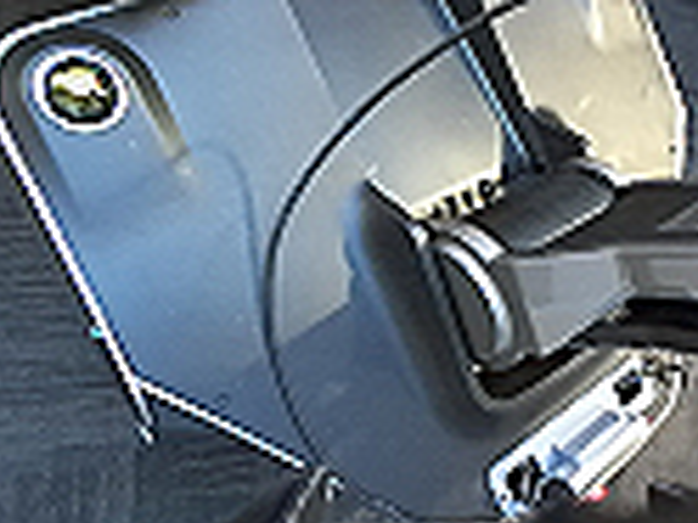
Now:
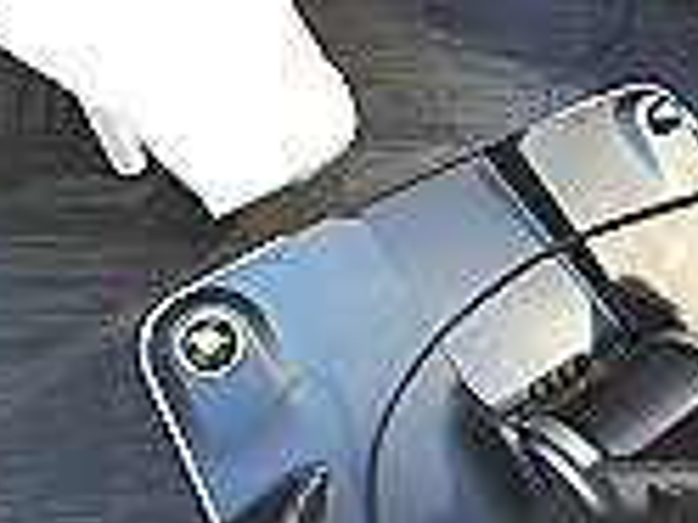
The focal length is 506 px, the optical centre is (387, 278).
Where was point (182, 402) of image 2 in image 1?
[42, 155]
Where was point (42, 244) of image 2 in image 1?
out of view
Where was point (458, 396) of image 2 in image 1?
[367, 198]
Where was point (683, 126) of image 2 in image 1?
out of view
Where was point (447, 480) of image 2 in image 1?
[347, 277]
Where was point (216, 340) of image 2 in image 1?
[88, 86]
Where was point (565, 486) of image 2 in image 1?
[466, 282]
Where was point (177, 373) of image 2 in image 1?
[36, 121]
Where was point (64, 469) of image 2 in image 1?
out of view
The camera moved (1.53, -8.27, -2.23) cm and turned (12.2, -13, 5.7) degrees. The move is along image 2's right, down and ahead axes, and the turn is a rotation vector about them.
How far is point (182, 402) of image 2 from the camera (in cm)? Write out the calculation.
Same point in image 1: (42, 155)
Lens distortion: small
Without the rotation = (42, 155) rotated by (-12.2, 13, -5.7) degrees = (191, 298)
Disparity in y = 298 - 402 = -104 px
Pixels from centre = 298 - 278 = 20 px
Depth = (focal length * move down - pixels from centre * move ahead) / disparity = (506 * (-8.27) - 20 * (-2.23)) / (-104) = (-4184.62 - (-44.6)) / (-104) = -4140.02 / (-104) = 39.8 cm
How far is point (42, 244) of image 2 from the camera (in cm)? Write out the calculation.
Same point in image 1: out of view, so can't triangulate
Depth ≈ 62.6 cm
